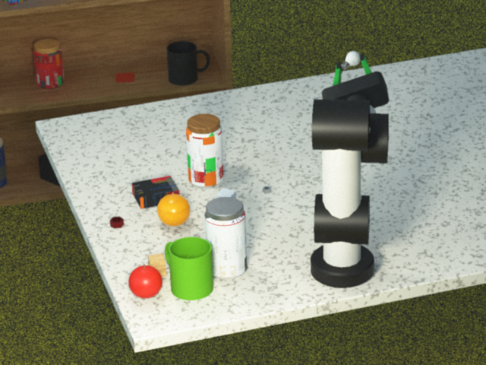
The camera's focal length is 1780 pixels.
Query: I want to know how far the nut near (117, 222) is from the bulb near (351, 60). Give it in m.
Result: Straight line: 0.60 m.
Query: I'd like to know the distance between the jar near (226, 236) and the box near (153, 191). Give it in m.
Result: Close to 0.36 m.
Query: What's the distance from my viewpoint to the point at (104, 304)? Give it in m.
Result: The point at (104, 304) sits about 4.72 m away.
Query: Less than 2 m between the lens and the box near (153, 191)? Return a boolean.
Result: False
Query: Can you tell how far the bulb near (351, 60) is from the camera? Give it in m.
Result: About 3.66 m from the camera.
Query: Note to self: check how much farther the point at (412, 23) is from the camera than the point at (437, 139). Give it in m.
Result: About 2.16 m further away.
Query: Determine whether the point at (459, 4) or the jar near (226, 236) is closer to the camera.
Result: The jar near (226, 236), I think.
